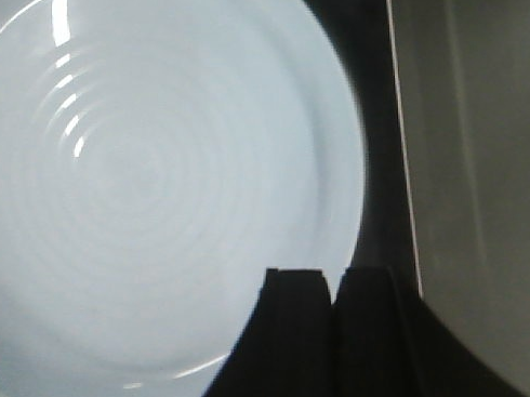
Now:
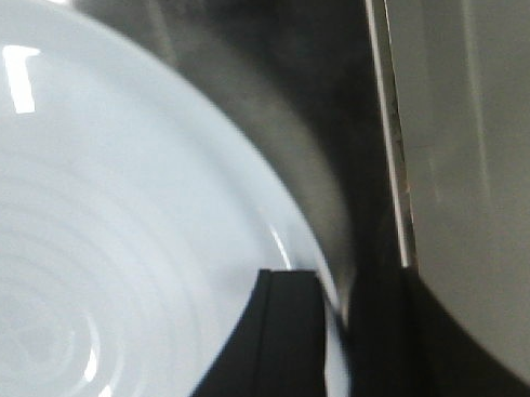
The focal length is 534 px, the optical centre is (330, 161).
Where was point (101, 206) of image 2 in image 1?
[193, 82]
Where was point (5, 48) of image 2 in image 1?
out of view
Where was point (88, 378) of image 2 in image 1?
[173, 201]
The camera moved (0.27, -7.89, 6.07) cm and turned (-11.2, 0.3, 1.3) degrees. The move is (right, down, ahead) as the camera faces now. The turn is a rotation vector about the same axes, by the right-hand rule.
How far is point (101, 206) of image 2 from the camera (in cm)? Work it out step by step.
Match in image 1: (193, 82)
Lens distortion: small
Without the rotation = (193, 82) rotated by (11.2, -0.3, -1.3) degrees = (180, -26)
Shift in y = -26 - 206 = -232 px
Pixels from centre = -26 - 161 = -187 px
Depth = (focal length · move down - pixels from centre · move ahead) / shift = (534 · (-7.89) - (-187) · 6.07) / (-232) = (-4213.26 - (-1135.09)) / (-232) = -3078.17 / (-232) = 13.3 cm
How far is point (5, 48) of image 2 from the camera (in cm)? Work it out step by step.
Match in image 1: out of view, so can't triangulate
Depth by eye ≈ 11.7 cm
